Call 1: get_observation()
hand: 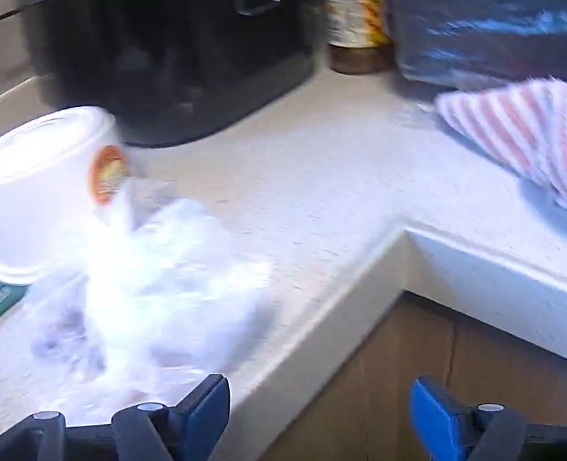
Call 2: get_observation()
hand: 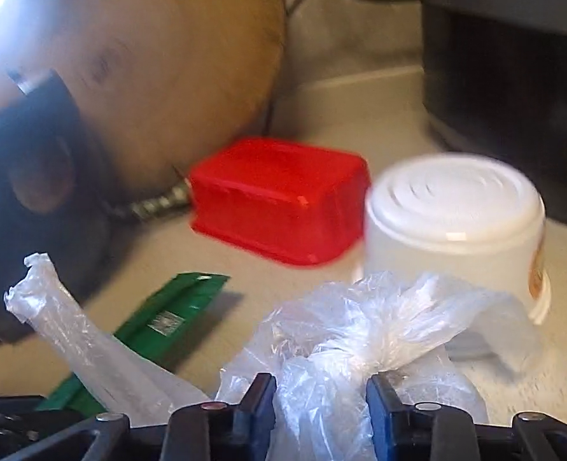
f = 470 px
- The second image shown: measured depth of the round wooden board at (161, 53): 0.444 meters
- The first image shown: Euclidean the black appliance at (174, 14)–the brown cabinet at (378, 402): 0.342 meters
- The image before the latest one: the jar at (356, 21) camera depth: 0.456 meters
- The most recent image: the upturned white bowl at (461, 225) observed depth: 0.249 meters
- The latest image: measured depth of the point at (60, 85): 0.350 meters
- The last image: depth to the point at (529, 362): 0.244 meters
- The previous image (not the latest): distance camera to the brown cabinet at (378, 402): 0.323 meters
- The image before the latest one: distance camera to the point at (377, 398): 0.319 meters
